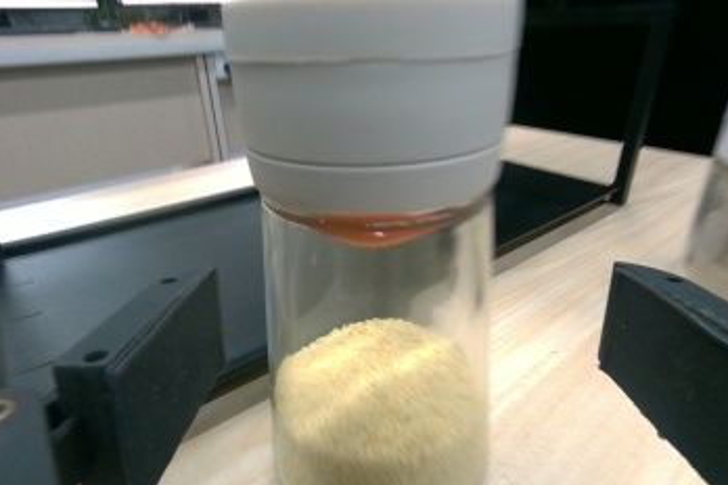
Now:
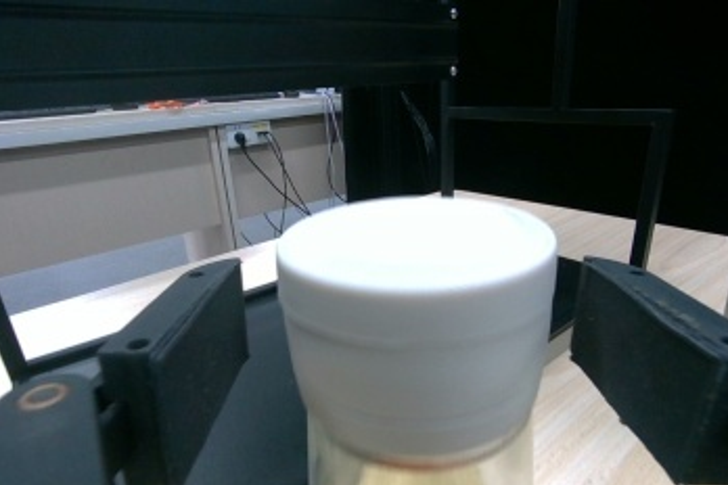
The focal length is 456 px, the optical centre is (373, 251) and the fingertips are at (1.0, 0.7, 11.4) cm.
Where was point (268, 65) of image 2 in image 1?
out of view
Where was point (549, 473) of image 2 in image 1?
[516, 345]
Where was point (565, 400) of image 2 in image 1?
[541, 288]
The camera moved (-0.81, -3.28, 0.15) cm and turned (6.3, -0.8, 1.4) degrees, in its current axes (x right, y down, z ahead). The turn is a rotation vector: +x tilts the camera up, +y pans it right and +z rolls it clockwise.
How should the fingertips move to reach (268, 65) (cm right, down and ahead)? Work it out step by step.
In image 1: out of view, so can't triangulate
Depth ≈ 28.3 cm
Right of the camera = (x - centre x) * depth / focal length = (268 - 373) * 28.3 / 456 = -6.5 cm
Down from the camera = (y - centre y) * depth / focal length = (65 - 251) * 28.3 / 456 = -11.5 cm
From the fingertips = (right, down, depth) - fingertips = (-6.5, -11.5, 28.3) - (1.0, 0.7, 11.4) = (-7.5, -12.2, 16.9) cm
If I closed now, would that point be between the fingertips? no
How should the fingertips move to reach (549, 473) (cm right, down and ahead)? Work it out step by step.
In image 1: (516, 345)
Lens distortion: small
Without the rotation = (516, 345) rotated by (-6.3, 0.8, -1.4) degrees = (530, 395)
Parallax in y = 395 - 473 = -78 px
Pixels from centre = 395 - 251 = 144 px
Depth = (focal length * move down - pixels from centre * move ahead) / parallax = (456 * (-3.28) - 144 * 0.15) / (-78) = (-1495.68 - 21.6) / (-78) = -1517.28 / (-78) = 19.5 cm
Right of the camera = (x - centre x) * depth / focal length = (549 - 373) * 19.5 / 456 = 7.5 cm
Down from the camera = (y - centre y) * depth / focal length = (473 - 251) * 19.5 / 456 = 9.5 cm
From the fingertips = (right, down, depth) - fingertips = (7.5, 9.5, 19.5) - (1.0, 0.7, 11.4) = (6.5, 8.8, 8.1) cm
If I closed now, would that point be between the fingertips? no
